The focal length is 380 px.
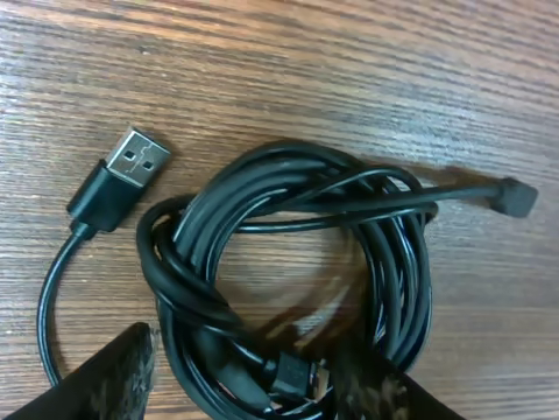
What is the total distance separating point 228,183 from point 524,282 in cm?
14.2

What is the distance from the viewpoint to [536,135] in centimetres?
14.8

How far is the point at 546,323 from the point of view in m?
0.183

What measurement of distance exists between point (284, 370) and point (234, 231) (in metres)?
0.046

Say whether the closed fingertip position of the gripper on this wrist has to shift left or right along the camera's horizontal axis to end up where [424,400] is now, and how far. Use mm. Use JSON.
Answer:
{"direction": "right", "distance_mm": 32}

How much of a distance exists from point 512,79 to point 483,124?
17mm

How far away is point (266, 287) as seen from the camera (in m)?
0.132

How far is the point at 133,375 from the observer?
0.253ft

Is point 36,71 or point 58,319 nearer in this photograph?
point 36,71

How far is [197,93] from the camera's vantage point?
0.106 metres

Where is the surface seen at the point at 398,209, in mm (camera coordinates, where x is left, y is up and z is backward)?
(-35, 0, -115)

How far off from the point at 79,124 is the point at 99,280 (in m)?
0.047

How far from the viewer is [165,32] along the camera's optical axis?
0.325ft

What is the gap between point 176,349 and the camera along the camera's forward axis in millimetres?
105

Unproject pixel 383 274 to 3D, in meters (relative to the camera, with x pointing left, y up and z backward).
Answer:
(-0.033, -0.021, -0.126)

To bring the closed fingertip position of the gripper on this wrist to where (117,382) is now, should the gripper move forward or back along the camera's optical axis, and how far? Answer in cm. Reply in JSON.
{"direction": "back", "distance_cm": 2.6}

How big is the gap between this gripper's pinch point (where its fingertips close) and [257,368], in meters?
0.022

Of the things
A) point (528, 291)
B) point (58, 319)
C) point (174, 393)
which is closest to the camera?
point (58, 319)

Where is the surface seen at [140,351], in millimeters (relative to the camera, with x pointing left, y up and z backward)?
(32, -32, -83)

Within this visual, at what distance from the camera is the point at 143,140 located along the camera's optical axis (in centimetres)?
9.7

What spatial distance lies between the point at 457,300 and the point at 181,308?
11.7cm

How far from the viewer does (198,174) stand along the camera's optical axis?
11.3 cm

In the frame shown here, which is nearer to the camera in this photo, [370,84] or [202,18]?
[202,18]

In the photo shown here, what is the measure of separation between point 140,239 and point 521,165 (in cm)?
14.1

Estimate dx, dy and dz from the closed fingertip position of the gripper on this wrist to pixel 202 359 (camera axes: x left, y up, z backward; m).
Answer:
(0.013, -0.009, -0.012)

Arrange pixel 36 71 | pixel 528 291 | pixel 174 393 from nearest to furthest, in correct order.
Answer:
pixel 36 71 → pixel 174 393 → pixel 528 291

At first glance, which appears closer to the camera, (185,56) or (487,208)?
(185,56)
